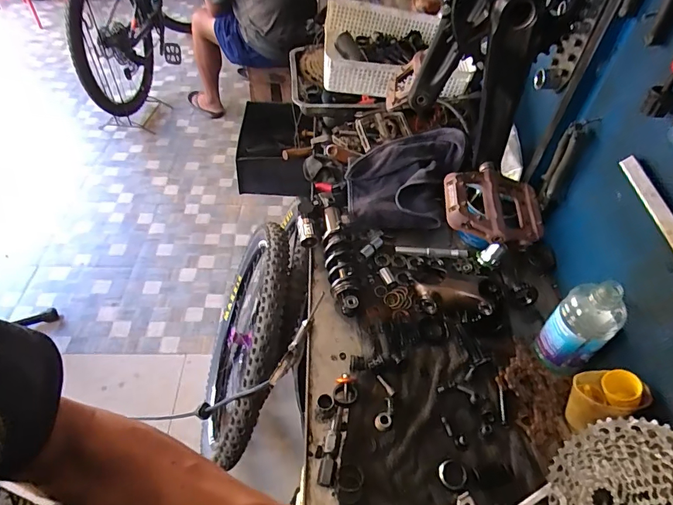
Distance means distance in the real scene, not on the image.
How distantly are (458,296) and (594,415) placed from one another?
0.23 meters

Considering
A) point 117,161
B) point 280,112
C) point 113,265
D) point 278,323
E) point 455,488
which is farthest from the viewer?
point 117,161

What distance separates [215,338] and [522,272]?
116.3 cm

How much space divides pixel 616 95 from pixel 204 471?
2.292 ft

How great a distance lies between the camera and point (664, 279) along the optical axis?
514 millimetres

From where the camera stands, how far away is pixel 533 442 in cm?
55.2

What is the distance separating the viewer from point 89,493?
1.161 feet

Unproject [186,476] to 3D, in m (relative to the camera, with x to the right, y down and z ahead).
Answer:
(-0.133, 0.199, 0.375)

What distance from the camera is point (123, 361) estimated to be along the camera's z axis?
152.1 cm

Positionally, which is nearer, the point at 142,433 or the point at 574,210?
the point at 142,433

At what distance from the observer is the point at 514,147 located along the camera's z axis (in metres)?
0.79

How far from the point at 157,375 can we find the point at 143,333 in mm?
179

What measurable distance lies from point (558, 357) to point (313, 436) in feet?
1.19

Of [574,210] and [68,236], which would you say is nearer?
[574,210]

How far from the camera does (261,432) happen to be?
1.38m

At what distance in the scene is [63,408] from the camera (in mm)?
356

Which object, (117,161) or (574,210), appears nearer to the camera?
(574,210)

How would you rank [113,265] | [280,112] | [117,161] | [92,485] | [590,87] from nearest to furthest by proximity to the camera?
[92,485] < [590,87] < [280,112] < [113,265] < [117,161]

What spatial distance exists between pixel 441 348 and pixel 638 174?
0.34 meters

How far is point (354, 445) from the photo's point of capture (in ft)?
1.79

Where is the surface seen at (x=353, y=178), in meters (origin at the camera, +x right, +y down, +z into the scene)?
(0.033, -0.144, 0.828)

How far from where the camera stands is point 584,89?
0.65 meters

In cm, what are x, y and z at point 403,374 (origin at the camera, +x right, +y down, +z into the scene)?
(9.7, 17.5, 61.1)
